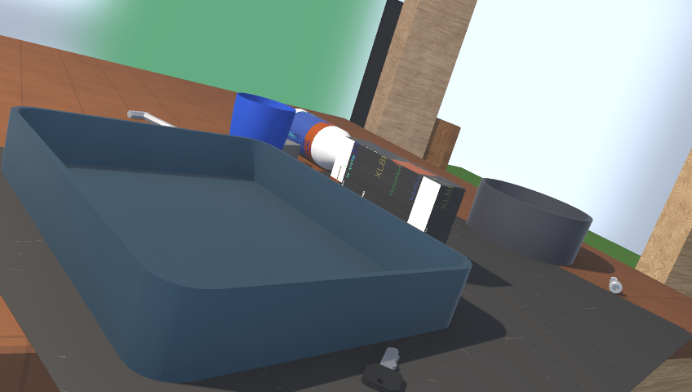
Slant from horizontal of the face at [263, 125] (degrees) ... 87
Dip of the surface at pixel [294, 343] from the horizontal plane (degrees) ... 90
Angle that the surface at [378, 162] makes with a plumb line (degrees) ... 0
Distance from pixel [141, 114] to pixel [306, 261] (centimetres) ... 38.4
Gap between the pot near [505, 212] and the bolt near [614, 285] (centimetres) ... 4.3
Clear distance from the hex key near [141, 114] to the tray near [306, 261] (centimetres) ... 15.0
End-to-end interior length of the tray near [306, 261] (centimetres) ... 26.1
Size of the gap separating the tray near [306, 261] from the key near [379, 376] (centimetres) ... 0.9
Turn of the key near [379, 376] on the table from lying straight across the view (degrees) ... 73
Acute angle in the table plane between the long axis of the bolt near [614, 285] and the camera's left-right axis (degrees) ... 67
